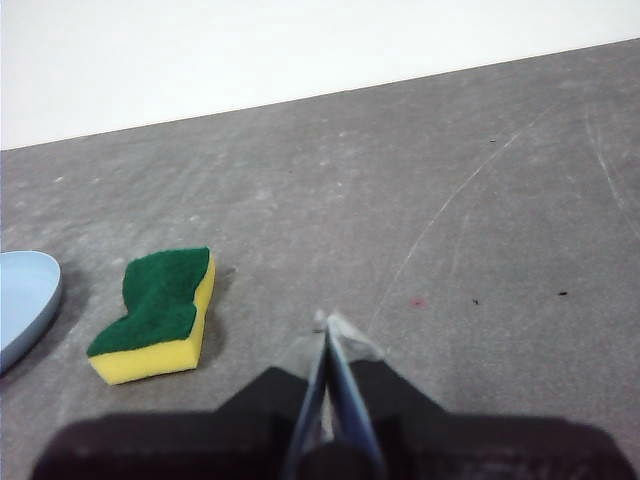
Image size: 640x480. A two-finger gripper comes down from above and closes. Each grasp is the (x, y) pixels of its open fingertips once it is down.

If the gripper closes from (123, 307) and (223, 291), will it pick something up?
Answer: Yes

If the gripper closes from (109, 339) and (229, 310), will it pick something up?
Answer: Yes

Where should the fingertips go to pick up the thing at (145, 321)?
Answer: [[115, 319], [231, 285]]

